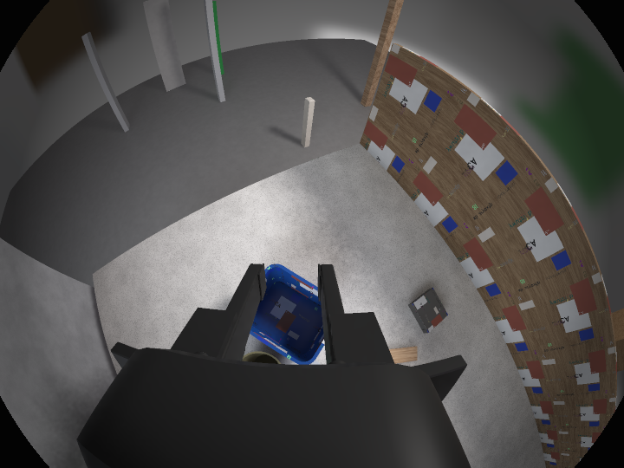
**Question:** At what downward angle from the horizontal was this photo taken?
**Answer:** 64 deg

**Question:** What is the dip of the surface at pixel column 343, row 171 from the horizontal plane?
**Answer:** 0 deg

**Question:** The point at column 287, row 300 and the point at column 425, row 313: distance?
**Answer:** 310 mm

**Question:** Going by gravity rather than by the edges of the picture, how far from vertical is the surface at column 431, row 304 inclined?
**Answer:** 90 deg

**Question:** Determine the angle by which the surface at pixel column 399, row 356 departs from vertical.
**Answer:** 90 deg

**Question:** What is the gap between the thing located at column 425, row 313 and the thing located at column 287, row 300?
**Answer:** 183 mm

